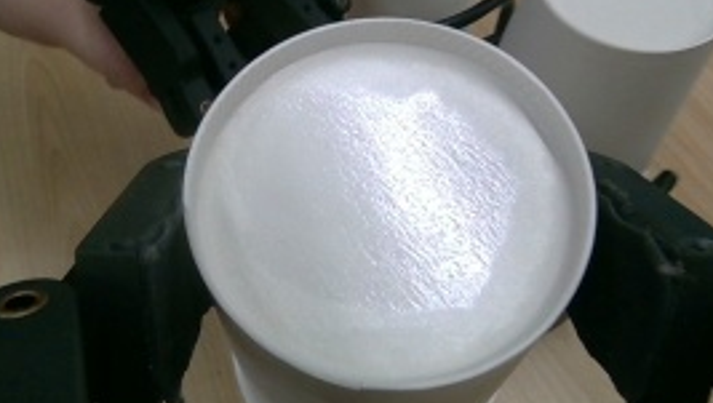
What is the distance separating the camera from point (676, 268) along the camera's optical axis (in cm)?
7.1

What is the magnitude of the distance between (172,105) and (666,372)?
0.168m

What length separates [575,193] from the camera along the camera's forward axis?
81 millimetres

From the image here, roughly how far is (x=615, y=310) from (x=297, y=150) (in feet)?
0.161

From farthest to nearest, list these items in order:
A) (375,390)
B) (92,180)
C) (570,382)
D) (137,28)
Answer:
(92,180) > (570,382) > (137,28) > (375,390)

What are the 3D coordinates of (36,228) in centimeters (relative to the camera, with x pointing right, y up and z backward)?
(-19.6, -1.6, -34.8)

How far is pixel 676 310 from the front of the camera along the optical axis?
71 millimetres

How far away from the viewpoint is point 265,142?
0.084 meters

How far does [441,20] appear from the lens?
250 mm

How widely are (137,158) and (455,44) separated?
31.9 cm

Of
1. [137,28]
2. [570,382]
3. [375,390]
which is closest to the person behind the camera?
[375,390]

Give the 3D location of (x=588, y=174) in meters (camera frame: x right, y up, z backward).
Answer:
(0.031, 0.004, -0.079)

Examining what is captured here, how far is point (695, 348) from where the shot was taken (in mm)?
73

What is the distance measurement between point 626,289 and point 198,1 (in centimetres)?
16.6

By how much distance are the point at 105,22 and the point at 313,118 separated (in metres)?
0.145

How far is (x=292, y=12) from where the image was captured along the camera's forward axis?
217 mm

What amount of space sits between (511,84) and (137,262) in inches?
2.31

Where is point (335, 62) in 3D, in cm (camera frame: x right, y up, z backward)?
(-0.3, 2.2, -9.0)

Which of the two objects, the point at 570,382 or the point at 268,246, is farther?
the point at 570,382

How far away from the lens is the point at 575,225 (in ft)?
0.260

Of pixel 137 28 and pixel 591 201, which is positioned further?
pixel 137 28

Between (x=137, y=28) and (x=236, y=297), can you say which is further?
(x=137, y=28)

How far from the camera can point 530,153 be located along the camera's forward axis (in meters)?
0.084
